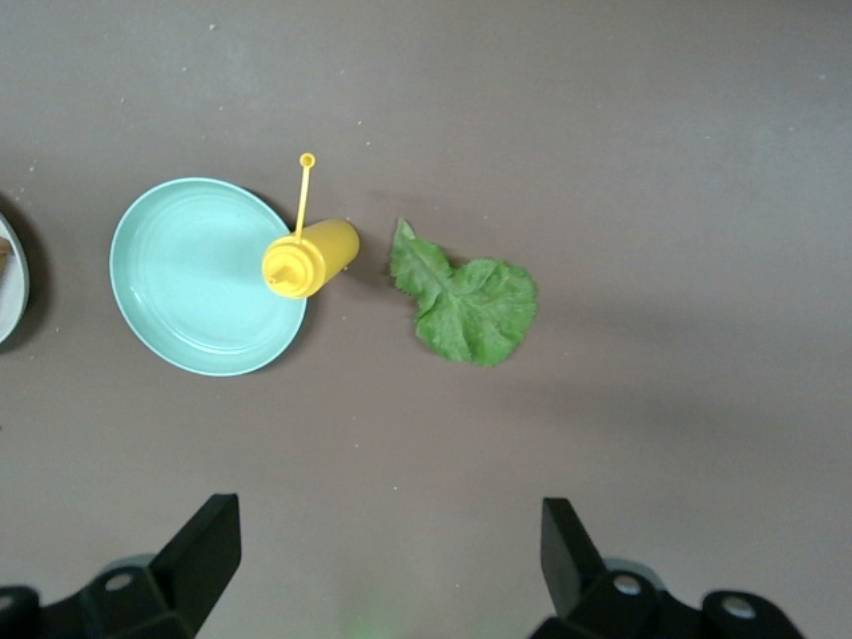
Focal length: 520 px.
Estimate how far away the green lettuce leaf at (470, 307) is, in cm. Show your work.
Physical size ≈ 14.4 cm
Edges: (393, 276), (527, 330)
Apparent size = √((527 − 393)² + (330 − 276)²) = 144 px
Distance from the camera = focal length × physical size ÷ apparent size = 520 × 14.4 ÷ 144 = 52.0 cm
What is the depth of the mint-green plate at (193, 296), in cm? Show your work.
Physical size ≈ 19.8 cm
Edges: (181, 178), (228, 374)
Apparent size = √((228 − 181)² + (374 − 178)²) = 202 px
Distance from the camera = focal length × physical size ÷ apparent size = 520 × 19.8 ÷ 202 = 51.0 cm
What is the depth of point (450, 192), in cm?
49.2
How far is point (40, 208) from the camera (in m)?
0.520
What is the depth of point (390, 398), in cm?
55.6
